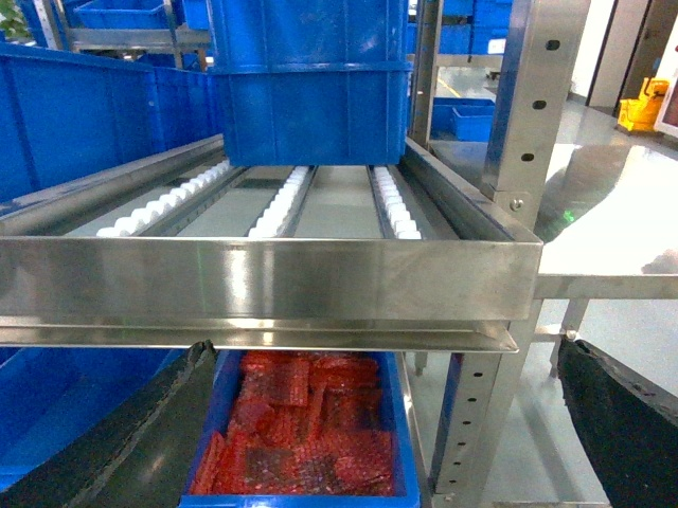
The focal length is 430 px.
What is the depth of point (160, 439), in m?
0.075
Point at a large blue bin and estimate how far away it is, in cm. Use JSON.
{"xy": [328, 113], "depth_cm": 73.7}
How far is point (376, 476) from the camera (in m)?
0.661
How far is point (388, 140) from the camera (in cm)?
75.1
